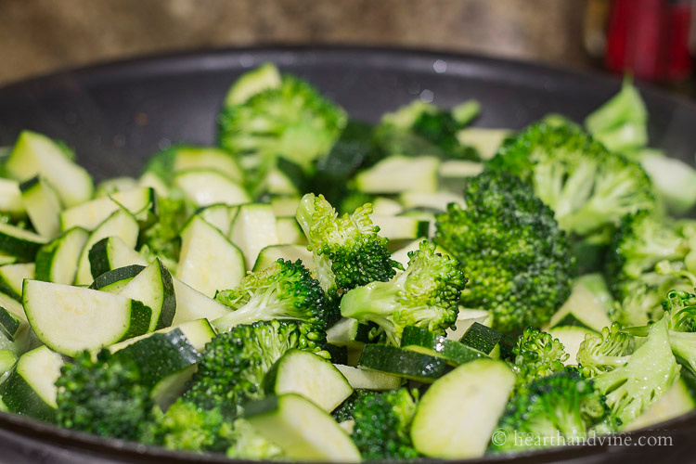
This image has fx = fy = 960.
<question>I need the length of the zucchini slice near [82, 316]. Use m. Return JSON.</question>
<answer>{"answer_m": 0.038}</answer>
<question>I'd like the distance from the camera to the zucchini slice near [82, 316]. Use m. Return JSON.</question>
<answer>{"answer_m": 0.294}</answer>
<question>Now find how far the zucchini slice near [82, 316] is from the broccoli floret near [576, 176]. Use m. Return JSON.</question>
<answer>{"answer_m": 0.197}</answer>
